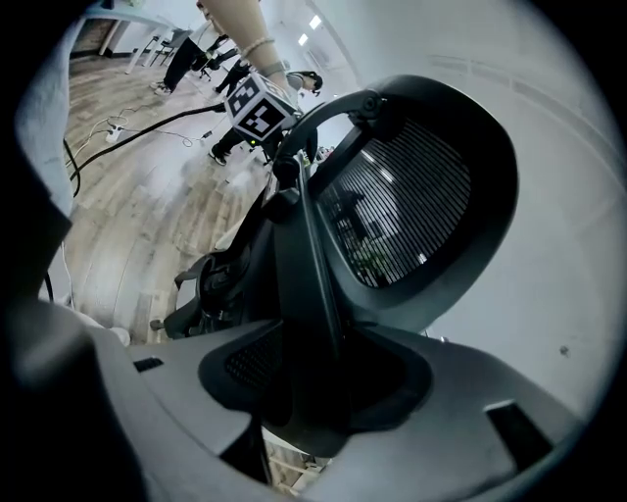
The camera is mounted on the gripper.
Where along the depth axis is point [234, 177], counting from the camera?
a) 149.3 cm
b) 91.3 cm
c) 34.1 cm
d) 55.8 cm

a

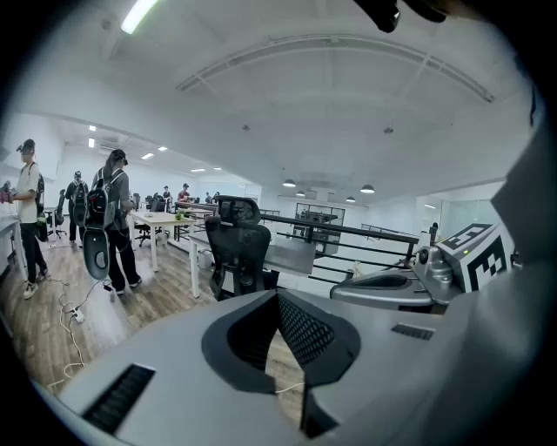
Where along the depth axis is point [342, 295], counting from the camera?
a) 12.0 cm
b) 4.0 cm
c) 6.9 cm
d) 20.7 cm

a

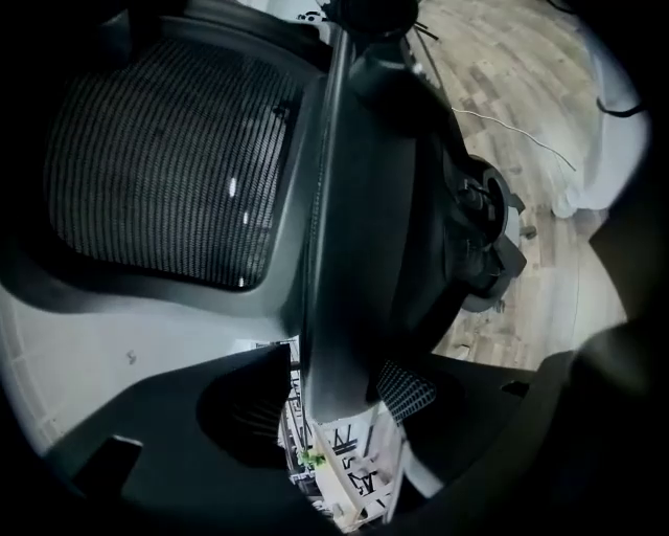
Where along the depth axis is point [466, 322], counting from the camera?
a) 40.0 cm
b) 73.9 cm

b

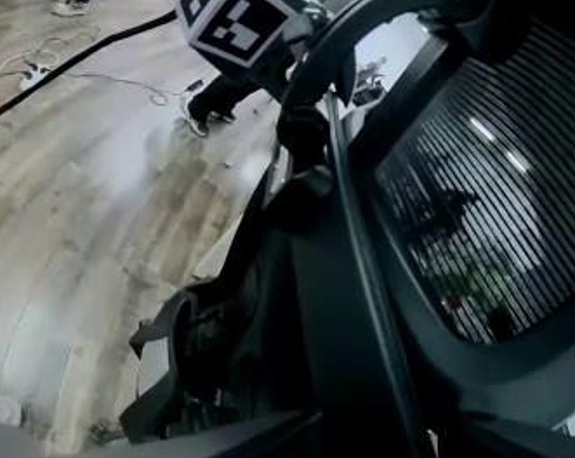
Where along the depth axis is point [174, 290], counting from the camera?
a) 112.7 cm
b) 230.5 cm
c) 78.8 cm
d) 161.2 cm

a

